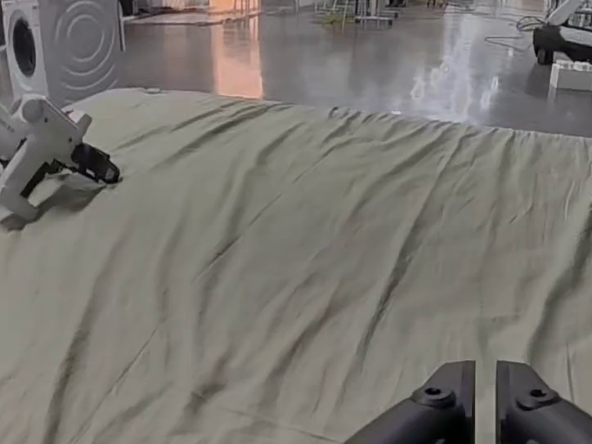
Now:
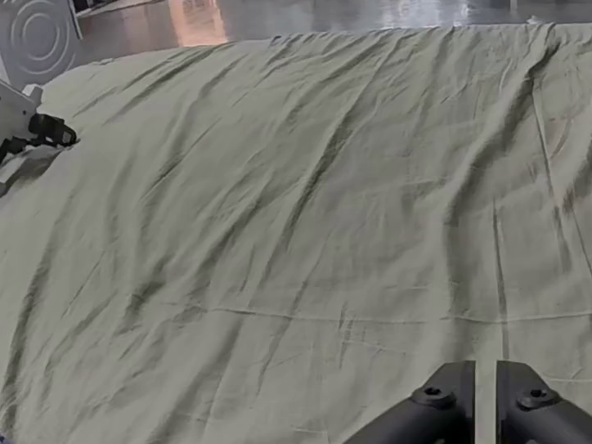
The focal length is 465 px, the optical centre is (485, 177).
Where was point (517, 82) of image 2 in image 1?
[582, 210]
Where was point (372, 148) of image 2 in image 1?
[444, 267]
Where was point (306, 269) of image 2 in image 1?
[384, 398]
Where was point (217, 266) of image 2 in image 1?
[287, 378]
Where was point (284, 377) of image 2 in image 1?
out of view
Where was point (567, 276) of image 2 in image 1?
out of view
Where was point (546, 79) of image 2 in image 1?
out of view
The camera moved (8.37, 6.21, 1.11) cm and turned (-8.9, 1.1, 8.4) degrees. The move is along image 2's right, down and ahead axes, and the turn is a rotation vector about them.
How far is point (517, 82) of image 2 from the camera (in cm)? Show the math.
In image 1: (582, 210)
Lens distortion: small
Without the rotation = (582, 210) rotated by (8.9, -1.1, -8.4) degrees = (572, 124)
Shift in x = 572 - 517 = 55 px
Pixels from centre = 572 - 485 = 87 px
Depth = (focal length * move right - pixels from centre * move ahead) / shift = (465 * 8.37 - 87 * 1.11) / 55 = (3892.05 - 96.57) / 55 = 3795.48 / 55 = 69.0 cm
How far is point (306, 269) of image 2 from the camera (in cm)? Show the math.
In image 1: (384, 398)
Lens distortion: too large to triangulate
Depth: about 37.3 cm
